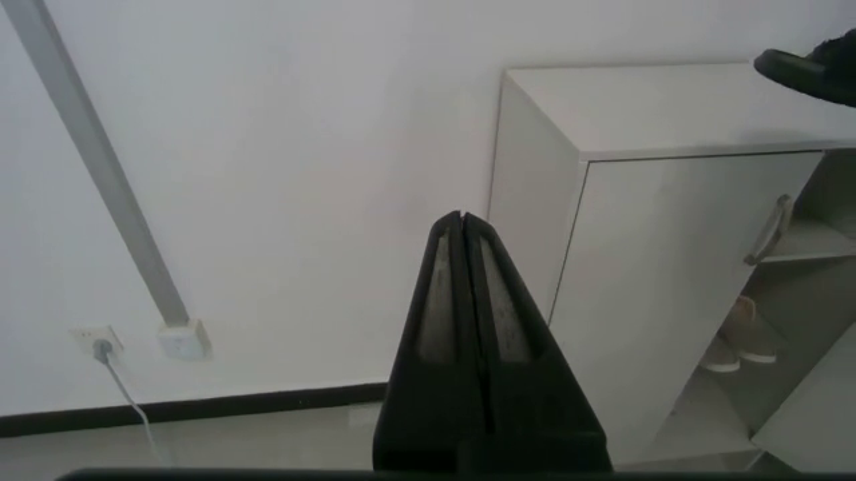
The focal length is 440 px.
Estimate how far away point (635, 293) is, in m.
0.46
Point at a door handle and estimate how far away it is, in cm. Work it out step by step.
Location: (783, 213)
Endpoints: (754, 264), (791, 199)
Size in the image = sqrt((791 - 754)**2 + (264 - 199)**2) = 75 px
Real size ~ 7.7 cm
Distance from the camera = focal length * real size / size in the image = 440 * 7.7 / 75 = 45.2 cm
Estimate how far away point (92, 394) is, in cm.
90.1
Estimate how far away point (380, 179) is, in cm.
66.7
